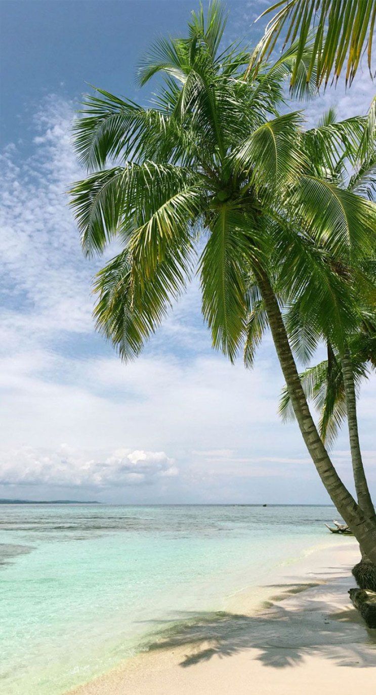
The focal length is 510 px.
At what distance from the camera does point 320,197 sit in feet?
21.0

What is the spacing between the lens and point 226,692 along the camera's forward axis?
4.30 m

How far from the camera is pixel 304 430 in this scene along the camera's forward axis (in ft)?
23.3

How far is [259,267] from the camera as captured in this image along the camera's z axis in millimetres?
7348

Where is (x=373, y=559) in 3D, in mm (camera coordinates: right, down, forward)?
(2509, 2869, 6887)

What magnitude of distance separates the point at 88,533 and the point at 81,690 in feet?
78.2

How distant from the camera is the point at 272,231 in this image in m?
7.54

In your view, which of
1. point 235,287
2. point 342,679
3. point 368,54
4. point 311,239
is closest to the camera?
point 368,54

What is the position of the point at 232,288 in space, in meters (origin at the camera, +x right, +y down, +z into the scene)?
(0.59, -0.78, 6.76)

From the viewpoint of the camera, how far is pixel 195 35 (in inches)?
308

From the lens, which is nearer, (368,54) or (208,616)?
(368,54)

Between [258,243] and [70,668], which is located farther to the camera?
[258,243]

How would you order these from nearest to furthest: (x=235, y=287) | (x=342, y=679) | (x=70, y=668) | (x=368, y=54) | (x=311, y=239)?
1. (x=368, y=54)
2. (x=342, y=679)
3. (x=70, y=668)
4. (x=235, y=287)
5. (x=311, y=239)

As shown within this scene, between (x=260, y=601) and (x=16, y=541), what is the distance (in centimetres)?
1663

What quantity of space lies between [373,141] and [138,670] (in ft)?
22.5

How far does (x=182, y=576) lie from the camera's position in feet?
39.9

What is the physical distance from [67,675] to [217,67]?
8.48 metres

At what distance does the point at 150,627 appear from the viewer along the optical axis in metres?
7.25

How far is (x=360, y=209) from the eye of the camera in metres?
6.18

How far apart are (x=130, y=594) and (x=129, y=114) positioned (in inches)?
344

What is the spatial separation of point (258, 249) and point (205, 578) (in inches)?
321

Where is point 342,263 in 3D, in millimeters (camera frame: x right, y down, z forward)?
(2619, -1421, 8625)

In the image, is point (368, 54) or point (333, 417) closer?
point (368, 54)
